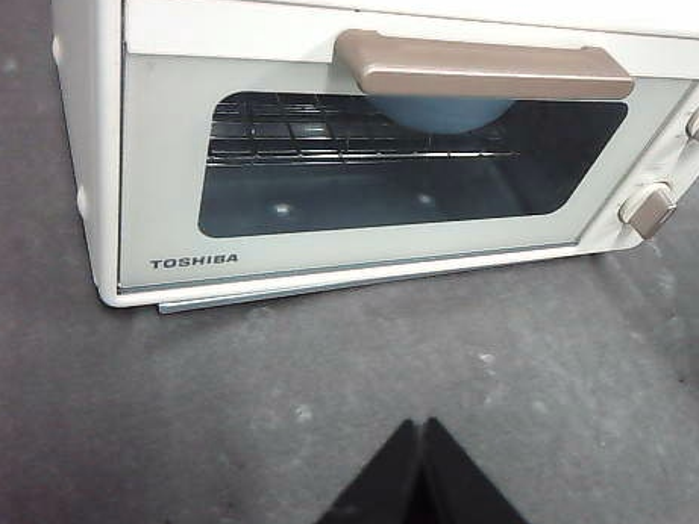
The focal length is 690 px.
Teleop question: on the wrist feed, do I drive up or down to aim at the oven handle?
up
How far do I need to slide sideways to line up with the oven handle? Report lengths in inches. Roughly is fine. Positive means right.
1
